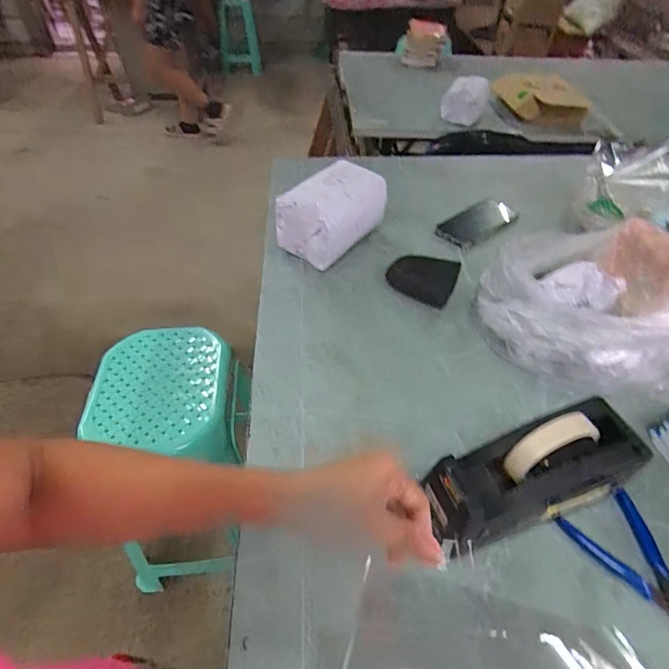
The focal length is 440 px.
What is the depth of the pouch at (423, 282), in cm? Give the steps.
Edges: (389, 265), (454, 287)
Physical span ≈ 10.9 cm
Apparent span = √((454 - 389)² + (287 - 265)²) = 69 px
Depth = focal length × physical span / apparent span = 440 × 10.9 / 69 = 69.5 cm
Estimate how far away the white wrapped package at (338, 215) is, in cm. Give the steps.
Edges: (283, 250), (374, 172)
Physical span ≈ 20.4 cm
Apparent span = √((374 - 283)² + (250 - 172)²) = 120 px
Depth = focal length × physical span / apparent span = 440 × 20.4 / 120 = 74.8 cm
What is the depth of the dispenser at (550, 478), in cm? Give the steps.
Edges: (432, 529), (642, 440)
Physical span ≈ 21.7 cm
Apparent span = √((642 - 432)² + (529 - 440)²) = 228 px
Depth = focal length × physical span / apparent span = 440 × 21.7 / 228 = 41.9 cm
